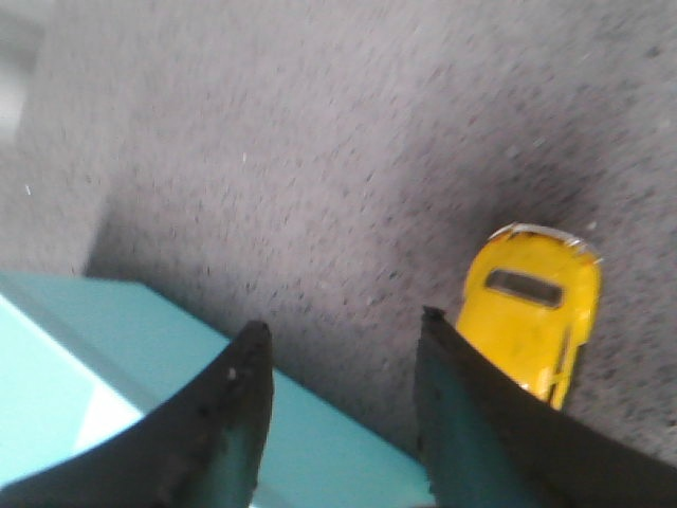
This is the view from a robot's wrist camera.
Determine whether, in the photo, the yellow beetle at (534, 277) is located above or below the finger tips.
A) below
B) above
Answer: B)
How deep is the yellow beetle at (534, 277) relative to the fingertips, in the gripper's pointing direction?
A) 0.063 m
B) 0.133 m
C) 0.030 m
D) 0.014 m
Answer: A)
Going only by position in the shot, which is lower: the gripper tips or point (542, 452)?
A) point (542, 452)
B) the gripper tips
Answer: A)
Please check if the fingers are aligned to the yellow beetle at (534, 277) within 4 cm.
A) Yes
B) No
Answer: B)
